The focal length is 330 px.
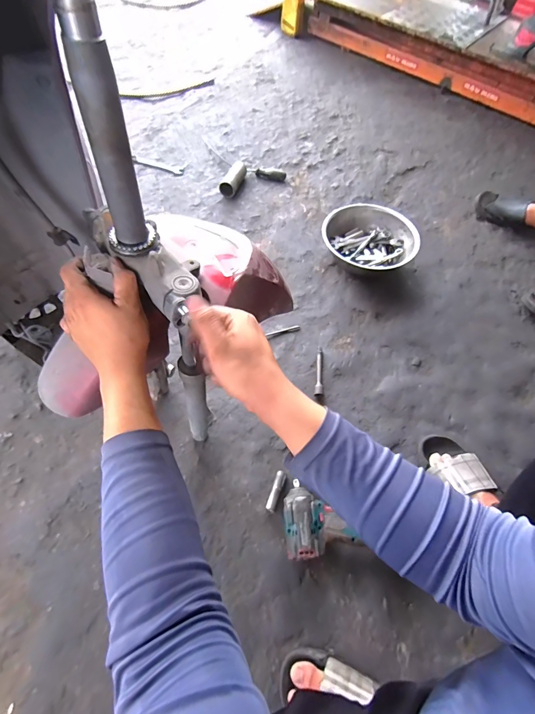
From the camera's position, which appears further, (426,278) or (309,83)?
(309,83)

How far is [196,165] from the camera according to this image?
3.803ft

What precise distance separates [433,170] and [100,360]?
134.7 cm

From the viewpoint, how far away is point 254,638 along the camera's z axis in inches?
22.26

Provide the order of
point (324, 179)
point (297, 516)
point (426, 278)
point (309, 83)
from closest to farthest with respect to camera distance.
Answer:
point (297, 516)
point (426, 278)
point (324, 179)
point (309, 83)

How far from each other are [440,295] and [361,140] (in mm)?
765

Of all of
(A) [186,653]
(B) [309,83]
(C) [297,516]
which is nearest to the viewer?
(A) [186,653]

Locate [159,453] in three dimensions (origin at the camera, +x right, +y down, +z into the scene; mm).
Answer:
(-108, 97, 331)

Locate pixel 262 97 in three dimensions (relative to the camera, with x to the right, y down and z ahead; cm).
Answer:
(-2.3, -109.4, 138.9)

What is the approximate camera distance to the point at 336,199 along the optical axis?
1.109 metres

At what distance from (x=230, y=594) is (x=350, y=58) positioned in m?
2.166

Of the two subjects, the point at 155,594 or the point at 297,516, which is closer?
the point at 155,594

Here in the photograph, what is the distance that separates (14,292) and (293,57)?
1.709 m

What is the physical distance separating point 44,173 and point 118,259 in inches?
11.38

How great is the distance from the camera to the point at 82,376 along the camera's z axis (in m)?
0.416

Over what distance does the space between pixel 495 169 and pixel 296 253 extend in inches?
36.03

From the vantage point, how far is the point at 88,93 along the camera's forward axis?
24.2 cm

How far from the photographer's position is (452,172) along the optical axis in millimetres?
1207

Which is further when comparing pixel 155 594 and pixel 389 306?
pixel 389 306

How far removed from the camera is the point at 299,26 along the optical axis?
1601 millimetres

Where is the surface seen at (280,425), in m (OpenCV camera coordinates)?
(0.012, 0.065, 0.308)

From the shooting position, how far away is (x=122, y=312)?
0.343 m

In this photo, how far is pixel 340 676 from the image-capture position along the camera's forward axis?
0.506 m
